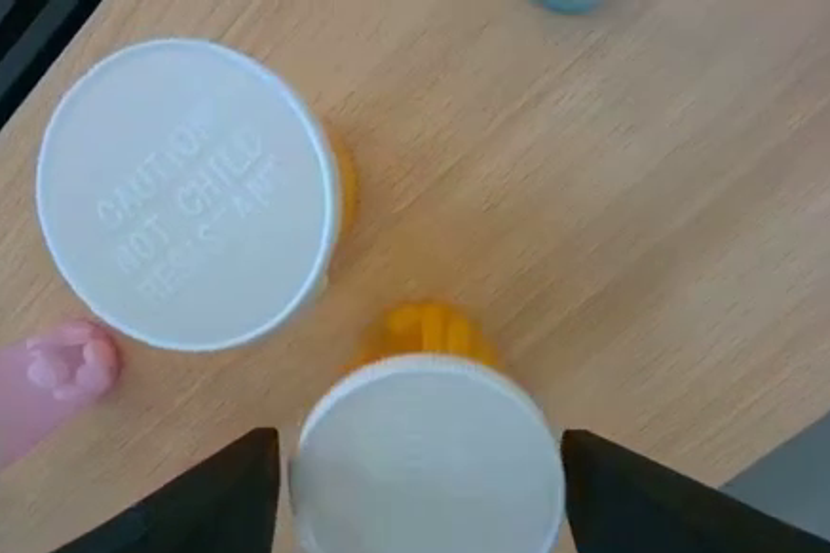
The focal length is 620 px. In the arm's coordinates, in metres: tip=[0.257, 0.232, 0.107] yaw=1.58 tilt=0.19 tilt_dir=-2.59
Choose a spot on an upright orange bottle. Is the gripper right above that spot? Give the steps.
Upright orange bottle: at (422, 477)
Going straight down, the gripper lands at: (423, 455)
Error right in the picture ≈ 0.000 m
Error up in the picture ≈ 0.001 m
Picture right, in the arm's axes = (cos(yaw), sin(yaw)) = (cos(1.58), sin(1.58)) = (-0.009, 1.000)
Picture up, in the arm's axes = (-sin(yaw), cos(yaw)) = (-1.000, -0.009)
Move = error right * picture right + error up * picture up = 0.000 * (-0.009, 1.000) + 0.001 * (-1.000, -0.009) = (-0.001, 0.000) m
Goal = tip + move = (0.257, 0.232) + (-0.001, 0.000) = (0.256, 0.232) m
Length of the move = sqrt((-0.001)^2 + 0.000^2) = 0.001 m
Lined up (within 0.02 m)? 0.001 < 0.02, so yes
